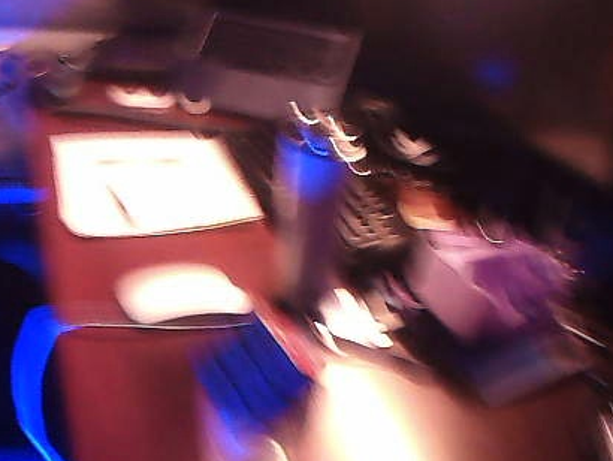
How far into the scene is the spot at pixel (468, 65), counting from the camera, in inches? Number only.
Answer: 39.4
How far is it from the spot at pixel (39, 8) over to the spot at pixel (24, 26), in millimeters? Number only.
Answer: 48
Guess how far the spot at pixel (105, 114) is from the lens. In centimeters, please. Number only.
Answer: 120.2
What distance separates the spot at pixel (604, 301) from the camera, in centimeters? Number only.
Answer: 76.2
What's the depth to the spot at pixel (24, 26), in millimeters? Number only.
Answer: 1413
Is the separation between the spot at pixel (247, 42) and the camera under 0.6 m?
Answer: Nope.
